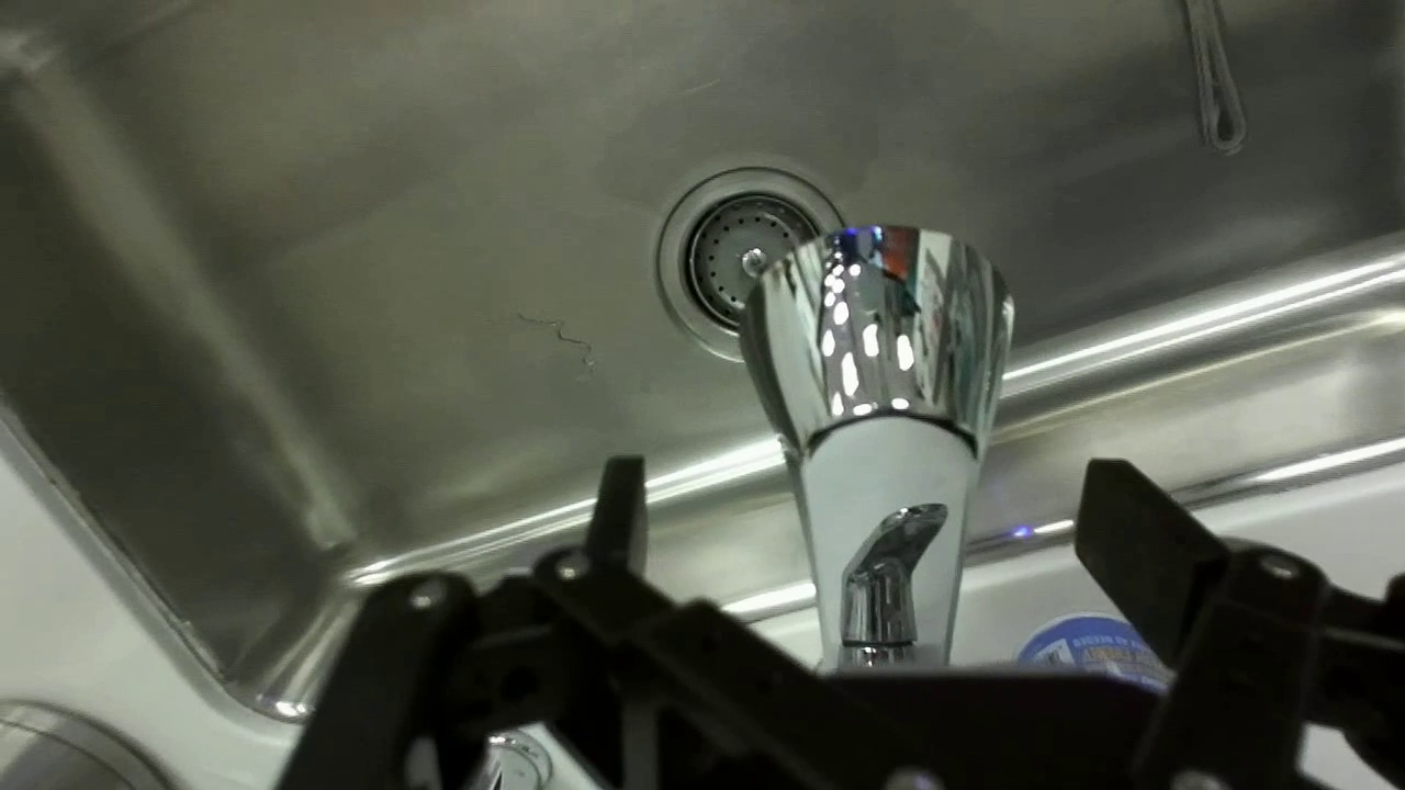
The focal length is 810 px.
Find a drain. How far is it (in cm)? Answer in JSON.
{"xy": [753, 212], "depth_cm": 46.4}
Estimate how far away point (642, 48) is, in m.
0.430
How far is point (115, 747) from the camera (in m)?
0.478
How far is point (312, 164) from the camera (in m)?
0.470
